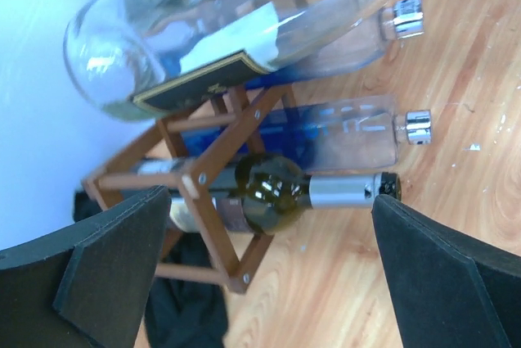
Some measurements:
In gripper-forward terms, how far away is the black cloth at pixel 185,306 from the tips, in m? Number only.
0.061

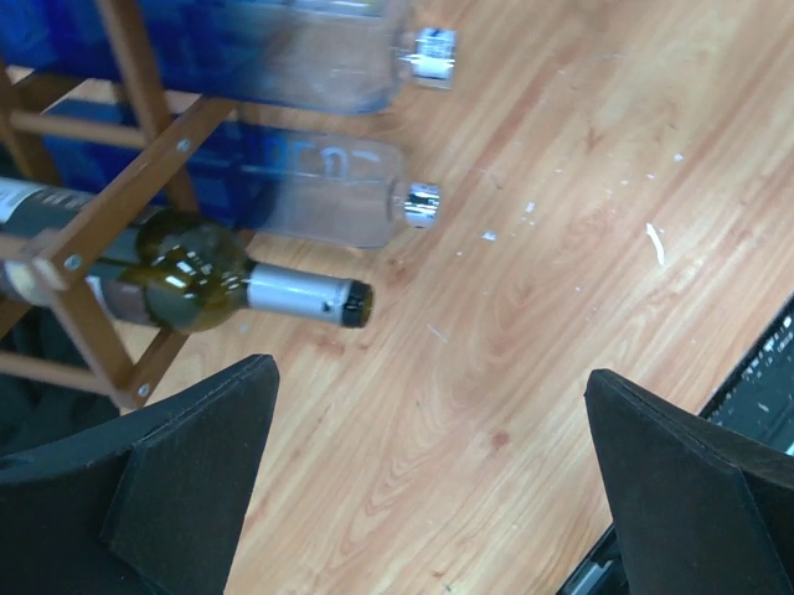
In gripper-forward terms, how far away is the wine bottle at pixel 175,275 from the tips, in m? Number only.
0.120

